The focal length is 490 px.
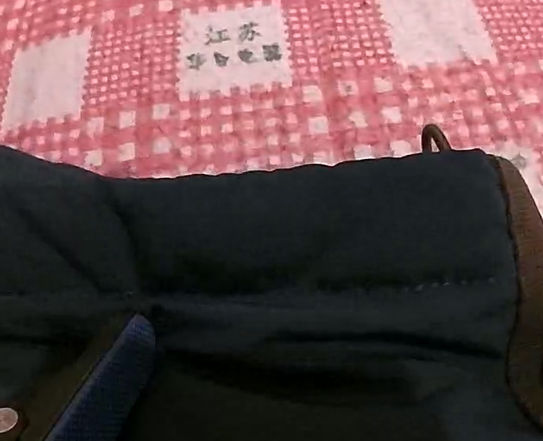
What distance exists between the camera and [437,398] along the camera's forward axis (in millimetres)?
103

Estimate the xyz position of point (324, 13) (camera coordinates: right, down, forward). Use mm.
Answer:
(19, -81, 179)

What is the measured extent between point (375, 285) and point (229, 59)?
104mm

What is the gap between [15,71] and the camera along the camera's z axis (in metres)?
0.183

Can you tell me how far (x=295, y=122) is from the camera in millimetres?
162

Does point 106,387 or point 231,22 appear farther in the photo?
point 231,22

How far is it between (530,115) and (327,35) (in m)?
0.082

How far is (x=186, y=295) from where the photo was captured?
0.124 m

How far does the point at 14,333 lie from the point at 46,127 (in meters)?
0.081

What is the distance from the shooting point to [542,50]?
164mm

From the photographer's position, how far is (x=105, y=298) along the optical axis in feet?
0.414

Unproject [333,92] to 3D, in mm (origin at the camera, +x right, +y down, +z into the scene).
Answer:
(21, -45, 165)

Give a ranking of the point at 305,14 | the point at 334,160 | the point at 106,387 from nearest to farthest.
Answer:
the point at 106,387 < the point at 334,160 < the point at 305,14

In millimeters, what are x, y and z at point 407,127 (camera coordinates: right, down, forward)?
(46, -31, 157)

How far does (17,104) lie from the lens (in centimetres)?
17.6

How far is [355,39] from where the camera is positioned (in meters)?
0.173

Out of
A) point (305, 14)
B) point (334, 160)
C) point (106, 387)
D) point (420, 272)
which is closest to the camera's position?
point (106, 387)

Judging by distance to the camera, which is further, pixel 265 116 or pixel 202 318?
pixel 265 116

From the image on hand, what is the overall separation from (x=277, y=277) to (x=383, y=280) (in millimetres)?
26

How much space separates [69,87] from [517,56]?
176 mm

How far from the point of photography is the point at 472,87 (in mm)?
161

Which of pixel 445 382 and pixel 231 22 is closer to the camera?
pixel 445 382

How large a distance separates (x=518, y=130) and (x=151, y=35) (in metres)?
0.144
